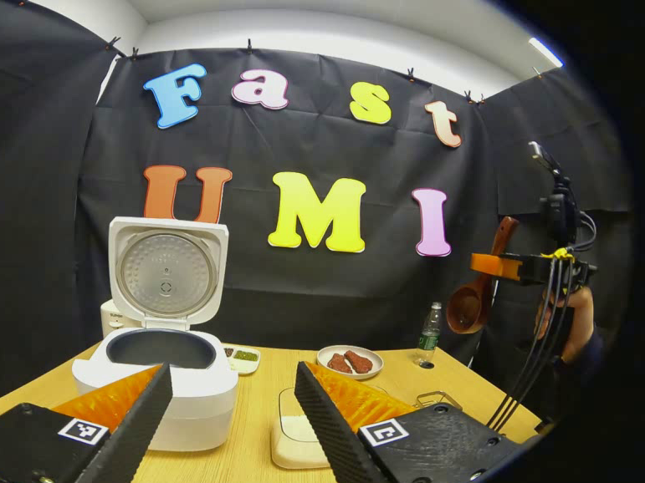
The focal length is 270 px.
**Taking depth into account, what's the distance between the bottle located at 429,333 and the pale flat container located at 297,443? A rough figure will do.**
560 millimetres

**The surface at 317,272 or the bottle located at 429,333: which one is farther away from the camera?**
The surface at 317,272

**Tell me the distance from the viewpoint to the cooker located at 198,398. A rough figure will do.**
236 millimetres

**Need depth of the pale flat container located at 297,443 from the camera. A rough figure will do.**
275 millimetres

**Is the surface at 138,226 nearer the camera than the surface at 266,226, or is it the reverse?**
The surface at 138,226

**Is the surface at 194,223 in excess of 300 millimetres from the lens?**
Yes

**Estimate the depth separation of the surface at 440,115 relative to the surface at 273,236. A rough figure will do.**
207 millimetres

